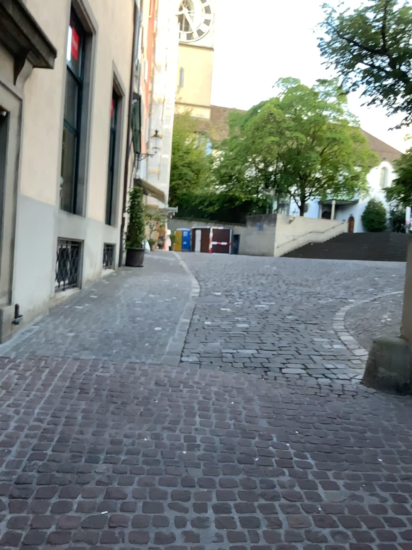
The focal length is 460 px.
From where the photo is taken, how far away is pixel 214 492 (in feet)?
7.84

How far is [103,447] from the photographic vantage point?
9.15ft

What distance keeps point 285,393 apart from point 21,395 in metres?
2.13

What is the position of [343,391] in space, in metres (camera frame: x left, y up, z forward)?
(-1.21, -1.07, 4.02)

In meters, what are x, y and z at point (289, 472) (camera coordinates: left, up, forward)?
(-0.48, -1.17, 2.63)

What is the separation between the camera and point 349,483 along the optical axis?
8.36 feet

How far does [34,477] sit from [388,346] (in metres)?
3.00

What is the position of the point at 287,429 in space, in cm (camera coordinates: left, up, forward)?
(-57, -112, 320)

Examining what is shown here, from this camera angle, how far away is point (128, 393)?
3.67 m

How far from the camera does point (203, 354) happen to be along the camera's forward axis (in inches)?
191

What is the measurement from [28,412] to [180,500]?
4.71ft

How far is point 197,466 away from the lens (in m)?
2.64

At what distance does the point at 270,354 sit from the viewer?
192 inches

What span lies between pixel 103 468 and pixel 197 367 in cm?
201

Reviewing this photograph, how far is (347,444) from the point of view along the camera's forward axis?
9.89 ft

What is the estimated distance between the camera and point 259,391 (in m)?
3.94
